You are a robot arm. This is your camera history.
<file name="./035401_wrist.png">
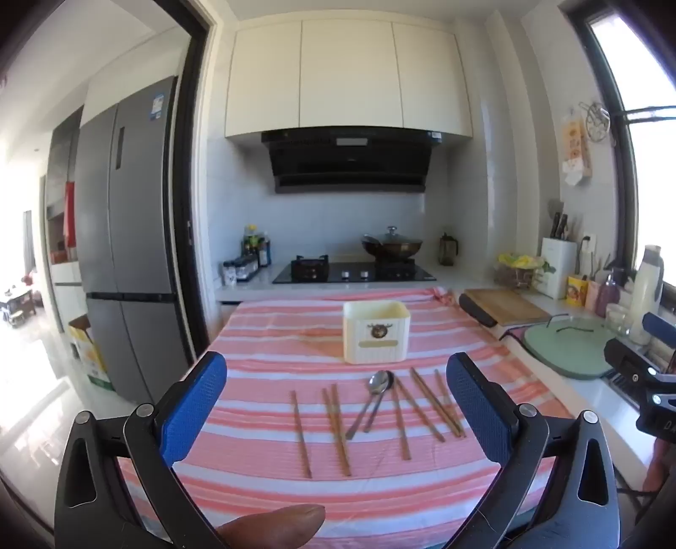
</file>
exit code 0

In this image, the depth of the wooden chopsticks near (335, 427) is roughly 42 cm.
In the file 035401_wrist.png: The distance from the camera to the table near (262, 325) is 86 cm.
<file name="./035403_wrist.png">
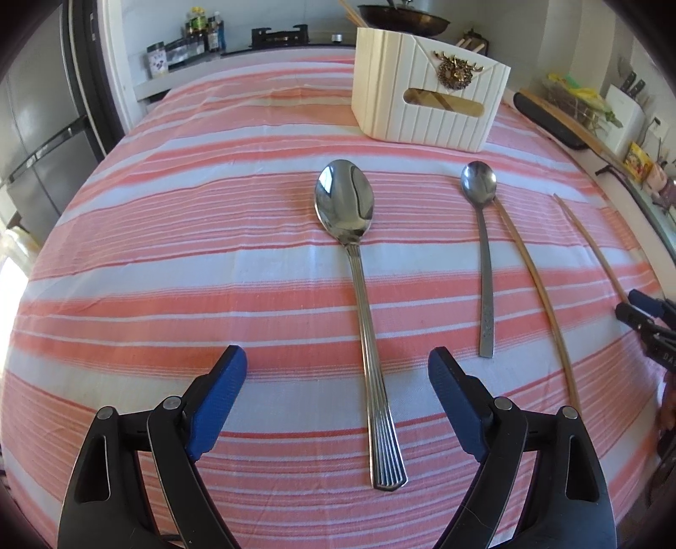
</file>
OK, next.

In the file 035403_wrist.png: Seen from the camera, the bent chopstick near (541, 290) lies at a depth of 15 cm.
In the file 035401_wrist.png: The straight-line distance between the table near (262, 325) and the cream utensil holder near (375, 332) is 43 cm.
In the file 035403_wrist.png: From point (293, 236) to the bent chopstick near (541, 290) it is 18 cm.
